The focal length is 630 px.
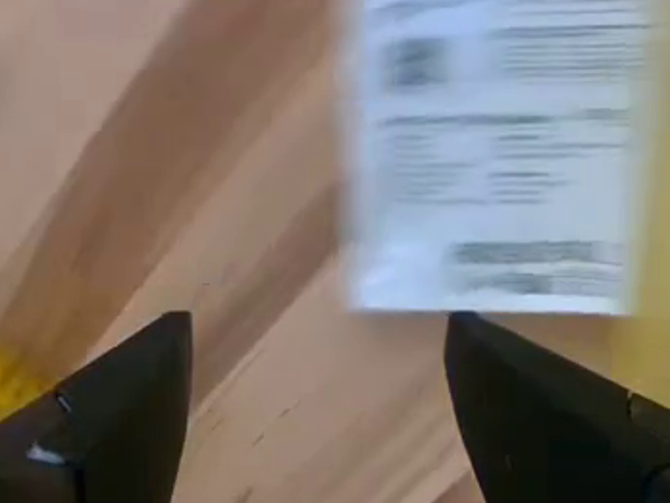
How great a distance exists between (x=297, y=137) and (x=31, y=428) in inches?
5.93

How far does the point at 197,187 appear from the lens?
0.21 m

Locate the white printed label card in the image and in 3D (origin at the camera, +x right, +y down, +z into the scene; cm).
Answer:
(501, 105), at (4.7, -4.2, 18.2)

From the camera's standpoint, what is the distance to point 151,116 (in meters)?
0.20

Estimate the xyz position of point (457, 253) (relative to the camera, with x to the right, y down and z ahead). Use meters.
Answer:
(0.037, 0.000, 0.195)

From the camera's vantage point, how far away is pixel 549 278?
0.644 ft

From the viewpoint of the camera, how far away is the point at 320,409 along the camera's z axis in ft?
0.75

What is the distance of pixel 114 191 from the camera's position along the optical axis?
209 millimetres

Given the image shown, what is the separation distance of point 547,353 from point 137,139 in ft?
0.52

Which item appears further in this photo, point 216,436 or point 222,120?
point 216,436

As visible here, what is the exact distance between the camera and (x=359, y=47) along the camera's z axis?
180mm

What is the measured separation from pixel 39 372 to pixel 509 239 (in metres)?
0.18

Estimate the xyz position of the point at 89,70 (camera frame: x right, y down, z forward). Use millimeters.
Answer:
(-81, -60, 198)

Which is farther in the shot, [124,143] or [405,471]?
[405,471]

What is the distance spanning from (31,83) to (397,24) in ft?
0.40

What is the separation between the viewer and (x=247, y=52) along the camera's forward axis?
0.20 meters

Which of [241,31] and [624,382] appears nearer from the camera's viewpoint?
[241,31]

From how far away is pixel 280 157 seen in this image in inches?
8.03
